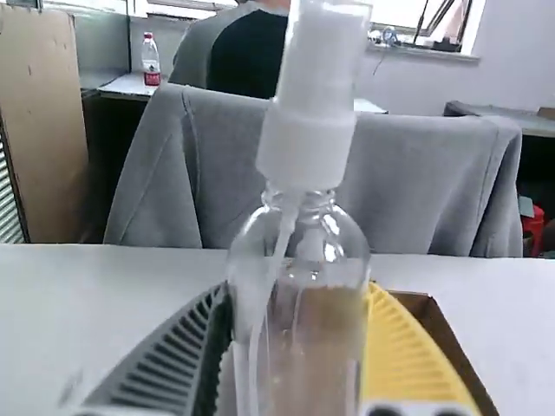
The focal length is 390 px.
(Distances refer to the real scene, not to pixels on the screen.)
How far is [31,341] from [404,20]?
88.05 inches

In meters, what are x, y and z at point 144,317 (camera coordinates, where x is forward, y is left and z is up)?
(0.397, 0.136, -0.111)

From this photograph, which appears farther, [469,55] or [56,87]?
[469,55]

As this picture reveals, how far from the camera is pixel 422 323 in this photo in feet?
1.254

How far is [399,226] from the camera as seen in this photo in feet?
1.755

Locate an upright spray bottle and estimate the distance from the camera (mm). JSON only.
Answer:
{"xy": [299, 268], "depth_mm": 103}

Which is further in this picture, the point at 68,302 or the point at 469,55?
the point at 469,55

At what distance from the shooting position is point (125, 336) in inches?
14.63

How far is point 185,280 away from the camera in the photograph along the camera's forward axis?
45.5 centimetres

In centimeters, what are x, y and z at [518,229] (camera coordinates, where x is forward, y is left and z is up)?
(59.3, -36.1, -3.2)

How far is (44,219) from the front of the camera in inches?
40.00

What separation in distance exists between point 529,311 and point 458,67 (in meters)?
1.938

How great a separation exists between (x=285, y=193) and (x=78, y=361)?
0.327m

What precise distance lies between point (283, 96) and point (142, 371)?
70 millimetres

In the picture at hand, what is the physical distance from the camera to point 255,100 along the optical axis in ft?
1.465

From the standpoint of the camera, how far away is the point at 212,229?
509 millimetres

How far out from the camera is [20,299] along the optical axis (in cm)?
40.6

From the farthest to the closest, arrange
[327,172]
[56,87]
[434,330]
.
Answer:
[56,87]
[434,330]
[327,172]
